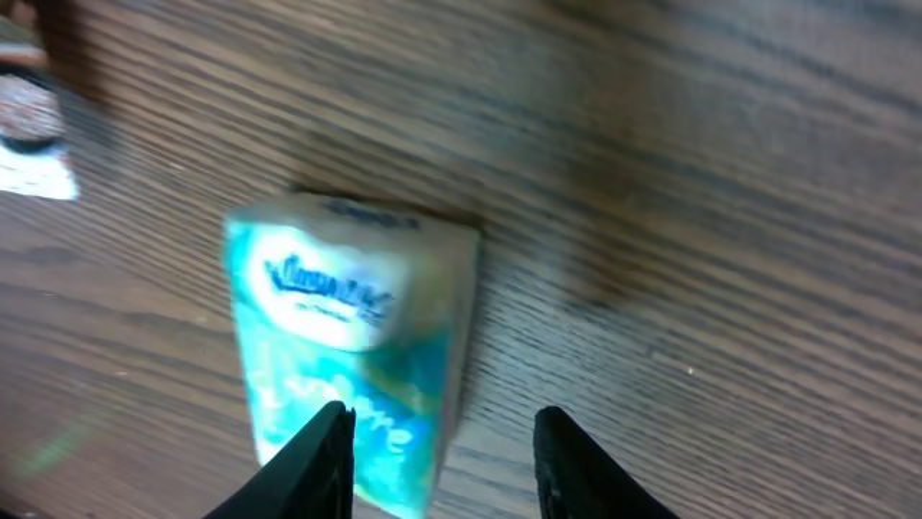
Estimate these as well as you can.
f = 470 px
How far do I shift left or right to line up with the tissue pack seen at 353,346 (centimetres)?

left: 2 centimetres

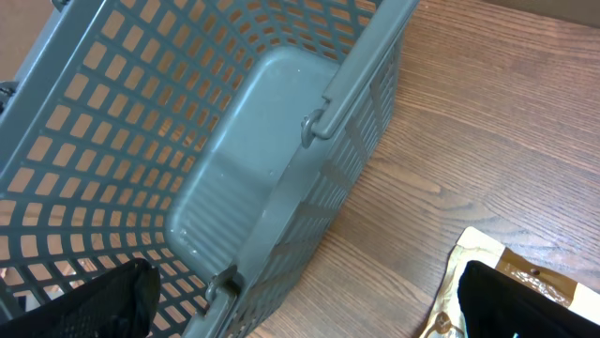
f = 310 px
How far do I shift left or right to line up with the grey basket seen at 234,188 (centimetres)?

left: 10 centimetres

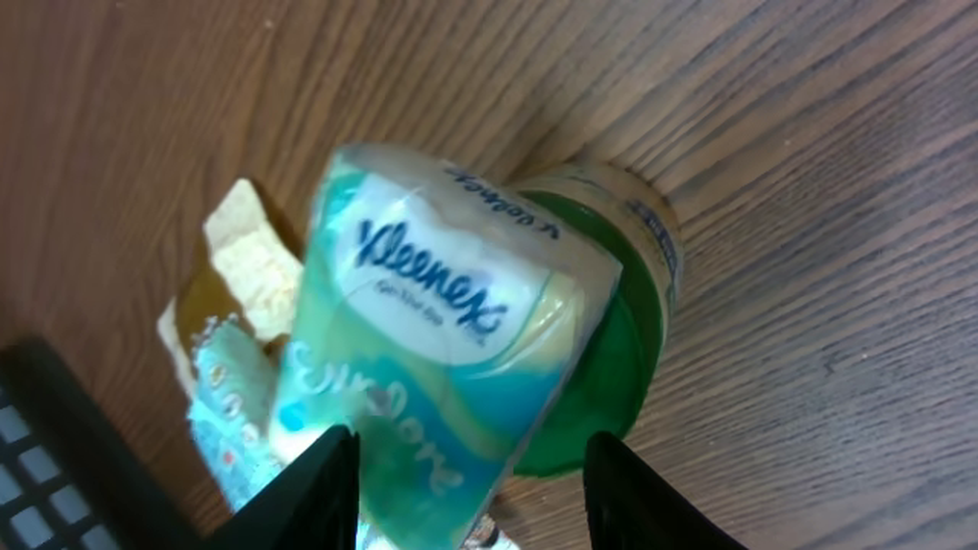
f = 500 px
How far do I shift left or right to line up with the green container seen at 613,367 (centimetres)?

right: 3 centimetres

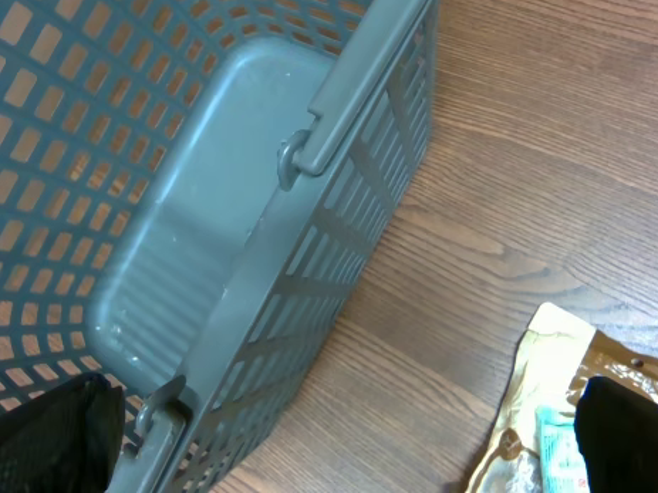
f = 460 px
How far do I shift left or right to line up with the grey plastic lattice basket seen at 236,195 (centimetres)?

left: 10 centimetres

